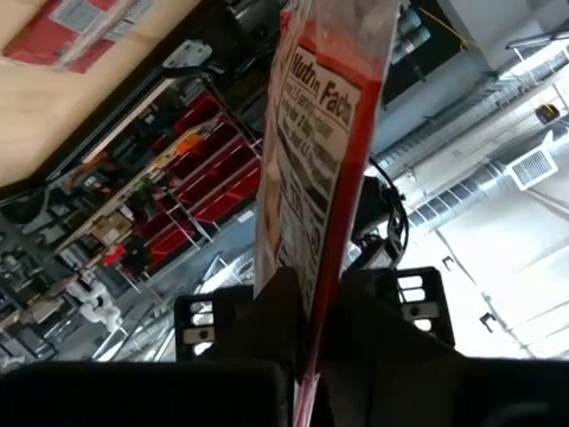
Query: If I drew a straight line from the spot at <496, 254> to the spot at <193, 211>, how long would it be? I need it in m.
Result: 3.20
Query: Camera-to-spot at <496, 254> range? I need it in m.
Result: 3.47
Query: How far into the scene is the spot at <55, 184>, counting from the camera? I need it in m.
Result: 0.59
